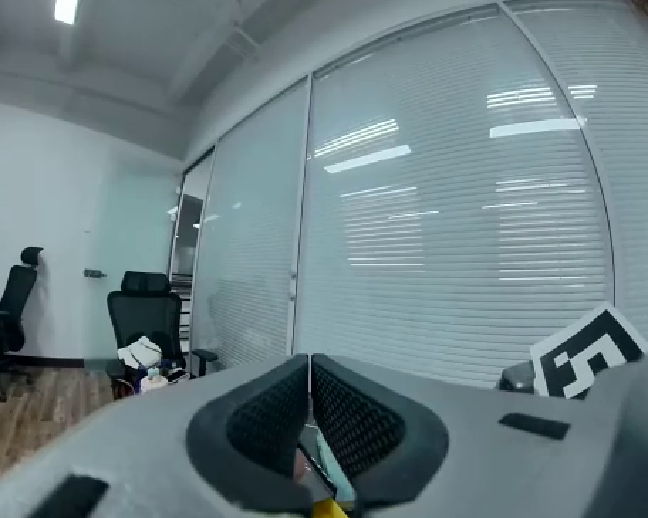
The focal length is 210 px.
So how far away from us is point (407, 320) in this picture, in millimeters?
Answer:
656 millimeters.
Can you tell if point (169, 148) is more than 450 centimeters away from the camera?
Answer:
No.
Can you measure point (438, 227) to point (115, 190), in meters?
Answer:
2.774 meters.
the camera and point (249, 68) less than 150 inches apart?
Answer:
Yes.
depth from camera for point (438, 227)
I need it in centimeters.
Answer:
63.4 centimeters.
